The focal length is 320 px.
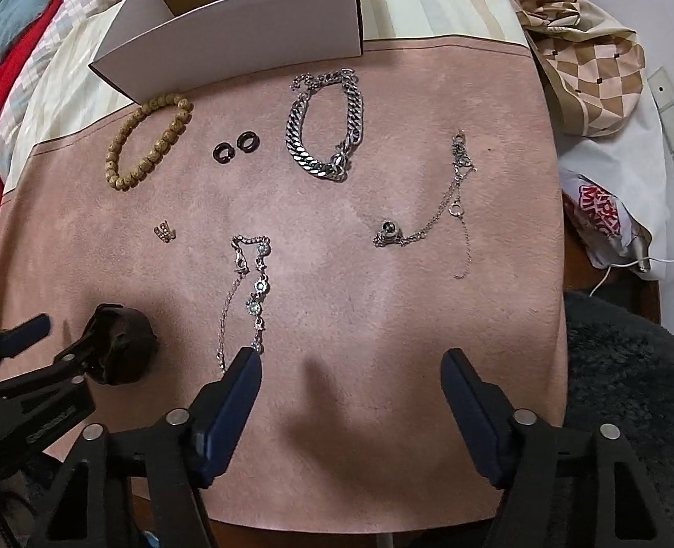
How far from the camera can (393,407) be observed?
0.510 ft

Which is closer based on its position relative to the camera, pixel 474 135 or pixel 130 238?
pixel 474 135

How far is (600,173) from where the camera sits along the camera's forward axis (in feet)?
1.328

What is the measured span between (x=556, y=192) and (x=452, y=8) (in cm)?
16.6

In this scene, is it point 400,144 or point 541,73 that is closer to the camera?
point 400,144

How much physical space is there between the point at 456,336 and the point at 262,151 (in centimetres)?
15.3

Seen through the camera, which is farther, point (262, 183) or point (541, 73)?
point (541, 73)

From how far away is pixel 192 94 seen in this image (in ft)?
0.623

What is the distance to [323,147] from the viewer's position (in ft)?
0.567

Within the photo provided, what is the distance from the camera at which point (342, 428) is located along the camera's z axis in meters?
0.157

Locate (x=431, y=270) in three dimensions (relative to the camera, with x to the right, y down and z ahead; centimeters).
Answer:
(4.9, -0.2, 16.0)

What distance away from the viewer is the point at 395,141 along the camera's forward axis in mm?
168

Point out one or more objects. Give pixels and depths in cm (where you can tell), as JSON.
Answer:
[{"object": "open white cardboard box", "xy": [261, 38], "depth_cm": 15.1}, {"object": "fine pendant chain", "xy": [434, 215]}]

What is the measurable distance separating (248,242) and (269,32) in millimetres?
130

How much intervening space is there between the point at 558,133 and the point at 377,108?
21.36 inches

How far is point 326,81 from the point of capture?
6.93 inches

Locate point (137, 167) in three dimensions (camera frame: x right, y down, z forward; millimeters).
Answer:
(-143, -75, 183)

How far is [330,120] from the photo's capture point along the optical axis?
0.570 feet
